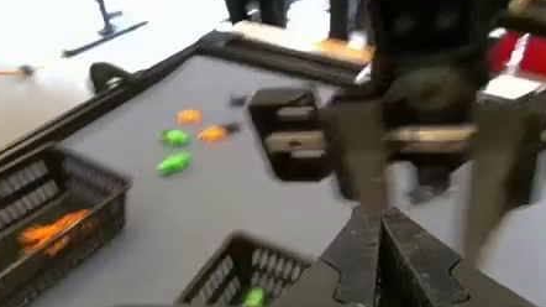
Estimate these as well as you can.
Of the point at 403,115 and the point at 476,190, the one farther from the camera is the point at 403,115.
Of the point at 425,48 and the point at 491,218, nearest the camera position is the point at 491,218.
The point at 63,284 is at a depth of 0.36 metres.
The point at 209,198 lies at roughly 0.43 metres from the camera.
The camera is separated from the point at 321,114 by 0.20 metres.
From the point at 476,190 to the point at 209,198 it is 0.32 metres.
